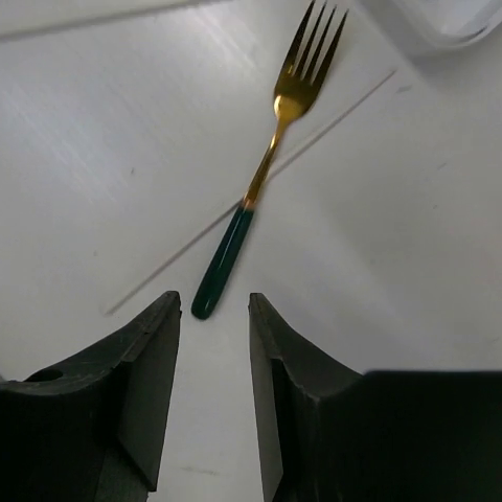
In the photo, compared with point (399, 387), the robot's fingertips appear higher.
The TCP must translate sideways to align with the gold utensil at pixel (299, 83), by 4.3 centimeters right.
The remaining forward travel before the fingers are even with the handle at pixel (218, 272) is 7.4 centimeters.
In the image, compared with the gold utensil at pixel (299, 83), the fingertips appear lower.
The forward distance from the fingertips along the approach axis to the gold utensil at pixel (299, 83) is 13.0 centimeters.
